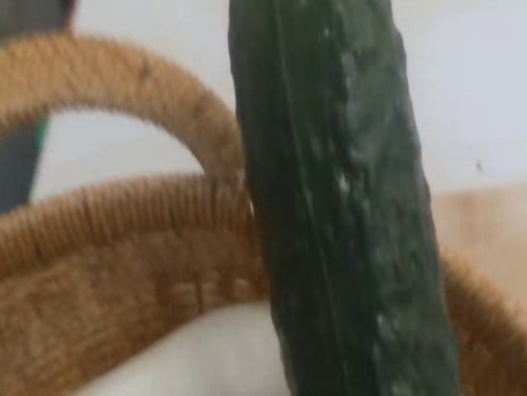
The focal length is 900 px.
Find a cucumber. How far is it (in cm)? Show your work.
Pixel: (338, 191)
Edges: (271, 283), (436, 254)
Size in pixels = sqrt((436 - 271)^2 + (283 - 254)^2) = 168 px
Real size: about 3.0 cm
Distance = focal length * real size / size in pixels = 900 * 3.0 / 168 = 16.1 cm
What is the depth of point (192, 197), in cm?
28.4
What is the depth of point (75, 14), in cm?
44.5
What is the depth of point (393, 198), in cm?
15.2
